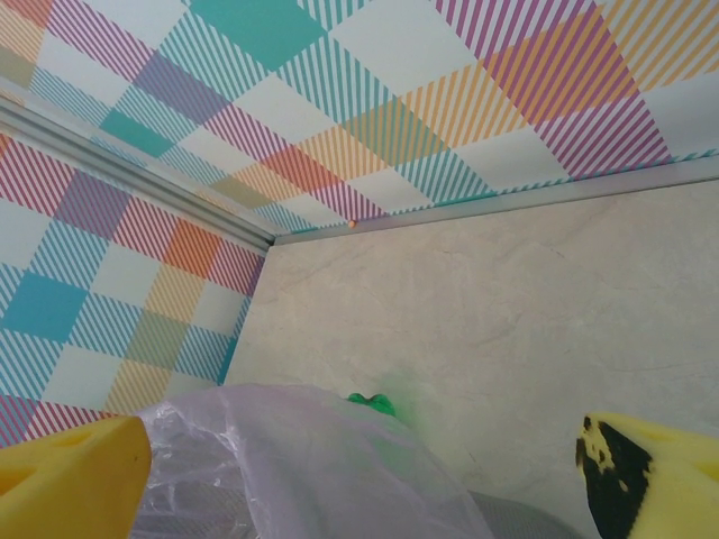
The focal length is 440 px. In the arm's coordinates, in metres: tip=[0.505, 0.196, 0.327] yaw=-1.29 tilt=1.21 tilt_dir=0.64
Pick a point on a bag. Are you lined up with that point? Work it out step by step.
Bag: pixel (303, 460)
Where the gripper would land, going straight down: (695, 530)
Gap right in the image ≈ -0.049 m
Gap up in the image ≈ 0.006 m
Image right, in the arm's axes = (cos(yaw), sin(yaw)) = (cos(-1.29), sin(-1.29)) = (0.277, -0.961)
Image up, in the arm's axes = (-sin(yaw), cos(yaw)) = (0.961, 0.277)
Move = gap right × image right + gap up × image up = -0.049 × (0.277, -0.961) + 0.006 × (0.961, 0.277) = (-0.008, 0.049) m
New position = tip + move = (0.505, 0.196) + (-0.008, 0.049) = (0.497, 0.245) m
Length of the move = √((-0.008)² + 0.049²) = 0.050 m
Lined up (within 0.02 m)? 0.050 ≥ 0.02, so no
